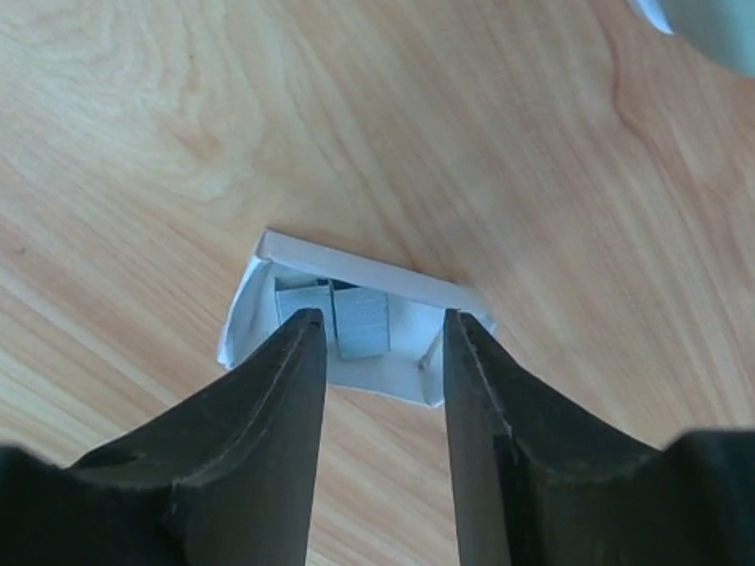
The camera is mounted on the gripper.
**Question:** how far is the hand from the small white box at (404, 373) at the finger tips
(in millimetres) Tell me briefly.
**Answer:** 29 mm, roughly.

